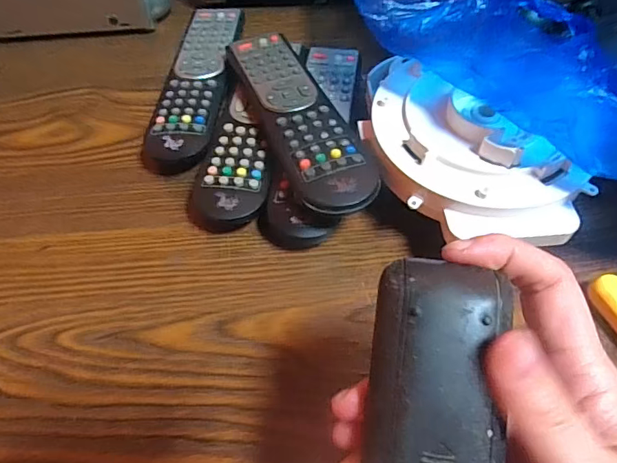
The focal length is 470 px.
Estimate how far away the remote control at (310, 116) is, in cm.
33.1
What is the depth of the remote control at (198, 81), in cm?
39.5
